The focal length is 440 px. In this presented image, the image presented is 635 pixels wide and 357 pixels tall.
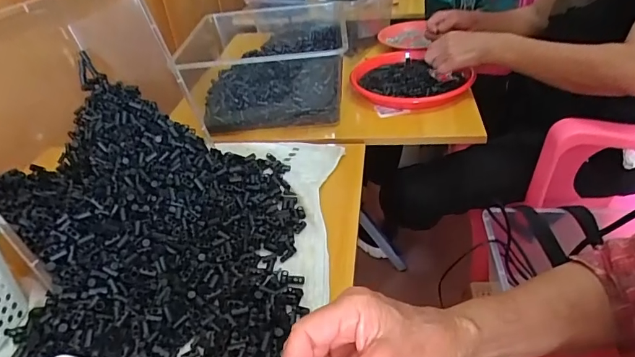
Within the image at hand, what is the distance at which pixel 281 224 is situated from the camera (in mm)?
575

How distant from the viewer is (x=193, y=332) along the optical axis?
0.462 m

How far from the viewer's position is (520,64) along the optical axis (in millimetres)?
729

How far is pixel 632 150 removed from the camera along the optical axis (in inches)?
29.15

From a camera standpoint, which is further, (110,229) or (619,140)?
(619,140)

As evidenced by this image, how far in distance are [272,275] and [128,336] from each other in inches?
6.25

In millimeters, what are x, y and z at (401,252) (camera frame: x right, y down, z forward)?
(217, 190, 1133)

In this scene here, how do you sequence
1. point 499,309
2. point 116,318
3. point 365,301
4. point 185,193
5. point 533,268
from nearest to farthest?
point 365,301
point 499,309
point 116,318
point 185,193
point 533,268

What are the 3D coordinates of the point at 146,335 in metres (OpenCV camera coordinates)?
(-0.171, 0.157, 0.446)

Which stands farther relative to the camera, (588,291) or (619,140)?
(619,140)

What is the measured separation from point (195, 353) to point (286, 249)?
6.15 inches

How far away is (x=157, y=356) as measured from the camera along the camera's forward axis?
0.434 meters

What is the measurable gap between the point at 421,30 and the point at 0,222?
0.956 meters

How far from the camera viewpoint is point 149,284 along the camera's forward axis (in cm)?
50.0

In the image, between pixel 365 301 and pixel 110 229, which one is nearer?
pixel 365 301

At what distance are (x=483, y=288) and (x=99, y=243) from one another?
2.091 feet

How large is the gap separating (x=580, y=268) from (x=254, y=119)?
0.559 m

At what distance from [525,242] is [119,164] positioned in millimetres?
682

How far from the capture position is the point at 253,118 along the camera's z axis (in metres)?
0.790

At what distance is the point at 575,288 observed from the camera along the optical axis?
1.224 ft

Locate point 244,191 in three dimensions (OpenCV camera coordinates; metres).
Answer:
(-0.102, 0.018, 0.623)

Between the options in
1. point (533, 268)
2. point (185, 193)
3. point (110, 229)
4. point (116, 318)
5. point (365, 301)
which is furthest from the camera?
point (533, 268)

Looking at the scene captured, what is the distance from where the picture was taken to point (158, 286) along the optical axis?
19.65 inches
